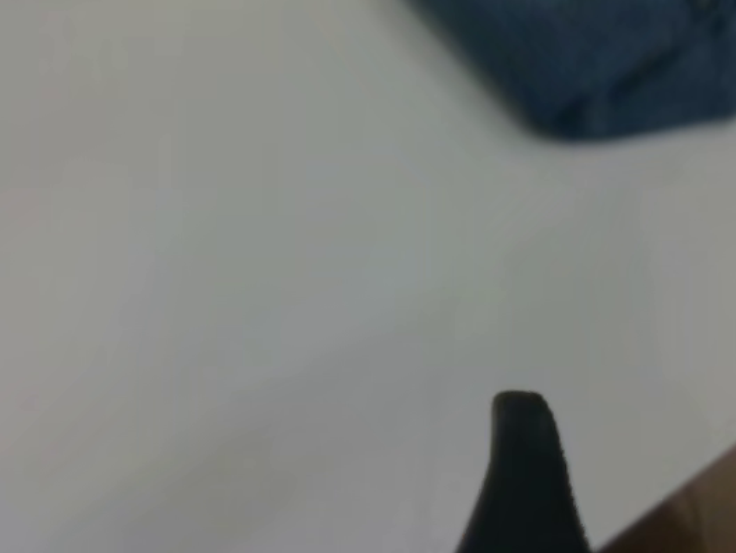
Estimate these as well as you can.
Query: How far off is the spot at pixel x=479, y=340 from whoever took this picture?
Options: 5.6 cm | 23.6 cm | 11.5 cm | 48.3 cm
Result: 48.3 cm
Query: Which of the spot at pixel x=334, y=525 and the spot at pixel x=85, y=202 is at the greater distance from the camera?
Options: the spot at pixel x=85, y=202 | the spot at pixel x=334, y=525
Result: the spot at pixel x=85, y=202
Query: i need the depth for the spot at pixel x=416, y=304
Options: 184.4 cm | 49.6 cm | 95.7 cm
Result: 49.6 cm
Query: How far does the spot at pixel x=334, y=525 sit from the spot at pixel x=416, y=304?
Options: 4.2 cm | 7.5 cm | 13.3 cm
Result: 13.3 cm
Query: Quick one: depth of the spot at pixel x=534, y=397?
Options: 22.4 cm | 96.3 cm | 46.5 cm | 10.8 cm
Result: 46.5 cm
